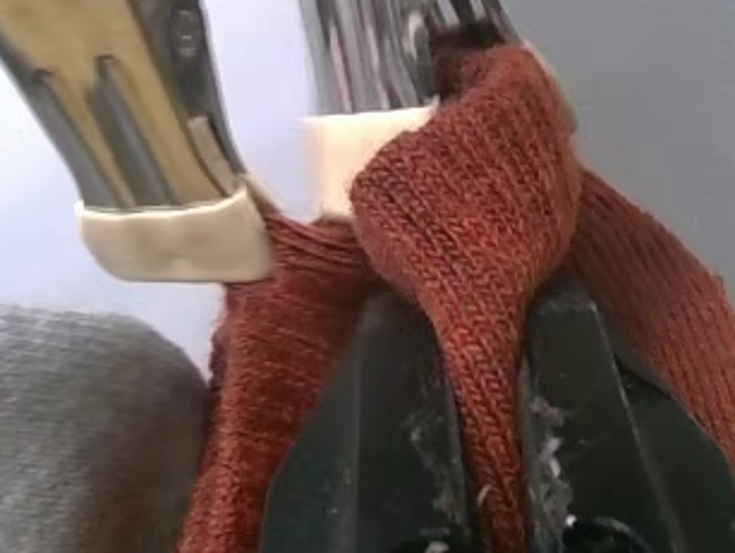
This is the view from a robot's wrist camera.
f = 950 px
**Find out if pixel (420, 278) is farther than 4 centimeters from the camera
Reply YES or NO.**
YES

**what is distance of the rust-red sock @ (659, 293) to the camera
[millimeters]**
about 101 millimeters

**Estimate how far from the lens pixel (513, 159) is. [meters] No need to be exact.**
about 0.09 meters

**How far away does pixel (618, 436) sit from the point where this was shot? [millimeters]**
about 69 millimeters

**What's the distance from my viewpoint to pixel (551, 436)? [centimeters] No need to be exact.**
about 7 centimeters

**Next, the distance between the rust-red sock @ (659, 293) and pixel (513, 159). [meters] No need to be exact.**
about 0.03 meters

